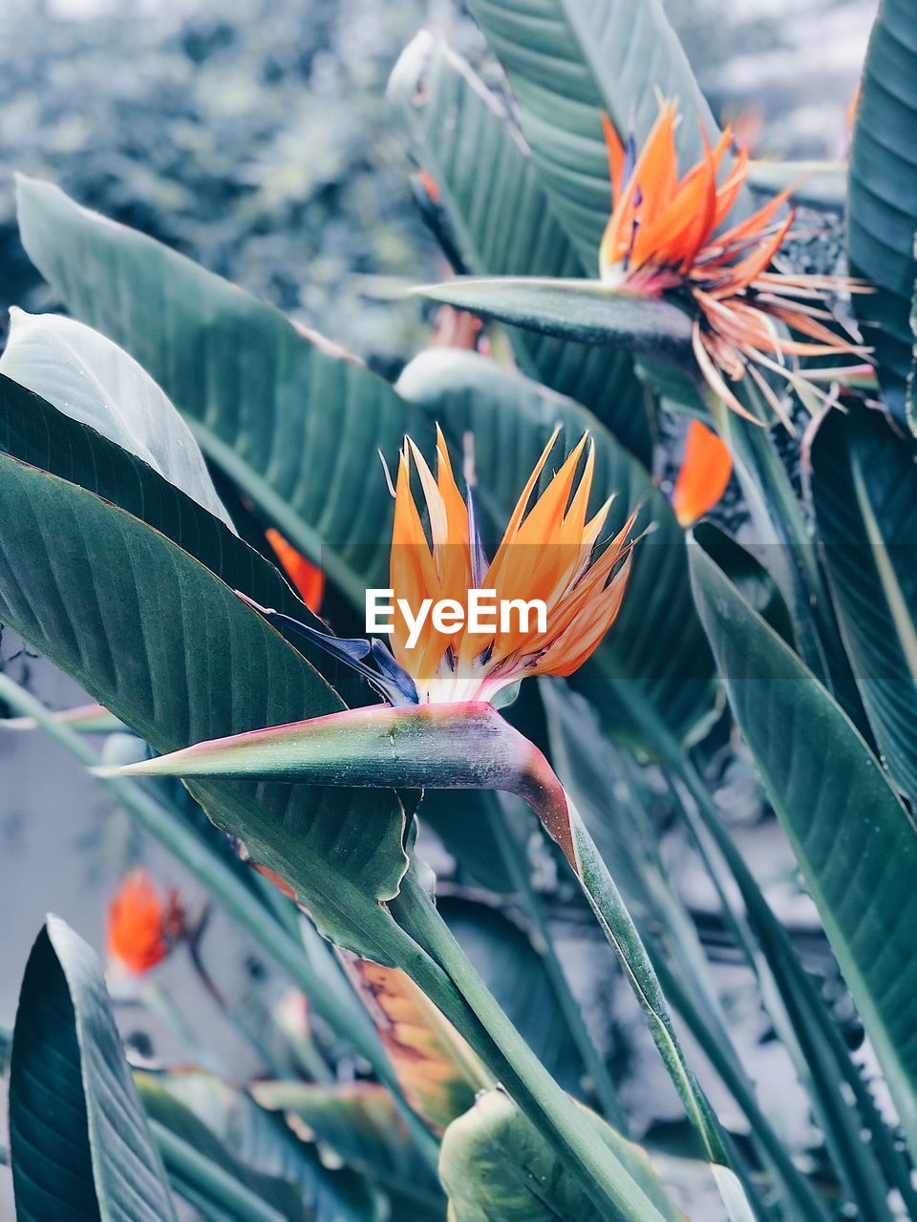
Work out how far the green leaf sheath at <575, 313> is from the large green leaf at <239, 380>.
My estimate is 284 mm.
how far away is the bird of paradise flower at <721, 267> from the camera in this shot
Around 880 mm.
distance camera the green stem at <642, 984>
Approximately 654 mm.
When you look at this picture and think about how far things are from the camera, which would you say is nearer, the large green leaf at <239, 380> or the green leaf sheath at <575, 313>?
The closer one is the green leaf sheath.
